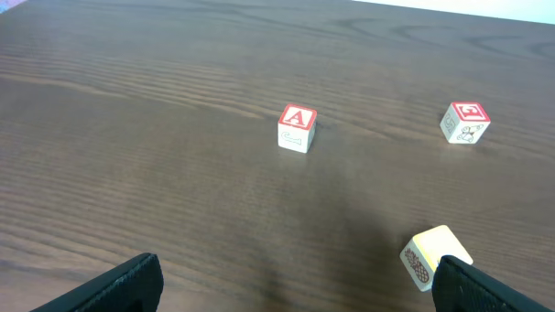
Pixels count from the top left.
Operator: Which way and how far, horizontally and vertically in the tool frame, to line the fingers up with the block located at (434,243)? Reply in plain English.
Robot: The sideways and vertical offset from the gripper's axis to the block located at (434,243) is 9.5 cm to the right and 6.3 cm down.
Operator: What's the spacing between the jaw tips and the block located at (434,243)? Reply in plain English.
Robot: The block located at (434,243) is located 14.2 cm from the end effector's fingertips.
